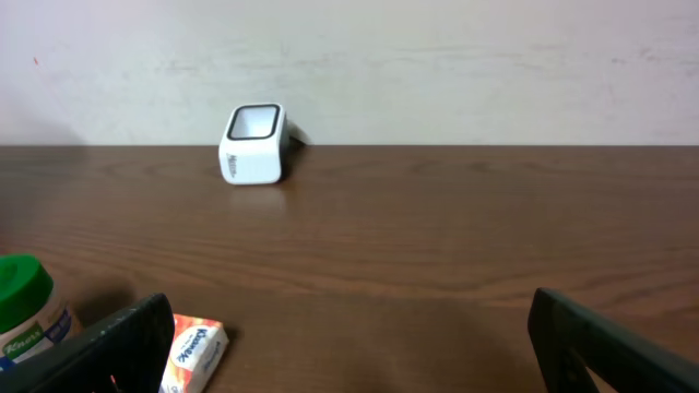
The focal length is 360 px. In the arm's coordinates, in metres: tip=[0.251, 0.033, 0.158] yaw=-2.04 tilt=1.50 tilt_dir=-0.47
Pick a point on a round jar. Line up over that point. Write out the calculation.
Round jar: at (39, 322)
Going straight down, the gripper lands: below the picture
Gap right in the picture ~ -0.224 m
Gap up in the picture ~ 0.105 m
Picture right, in the arm's axes = (cos(yaw), sin(yaw)) = (cos(-2.04), sin(-2.04)) = (-0.452, -0.892)
Picture up, in the arm's axes = (-sin(yaw), cos(yaw)) = (0.892, -0.452)
Move = gap right * picture right + gap up * picture up = -0.224 * (-0.452, -0.892) + 0.105 * (0.892, -0.452) = (0.195, 0.152) m
Goal = tip + move = (0.251, 0.033) + (0.195, 0.152) = (0.446, 0.185) m
Length of the move = sqrt(0.195**2 + 0.152**2) = 0.247 m
Already lined up (within 0.02 m)? 0.247 >= 0.02, so no
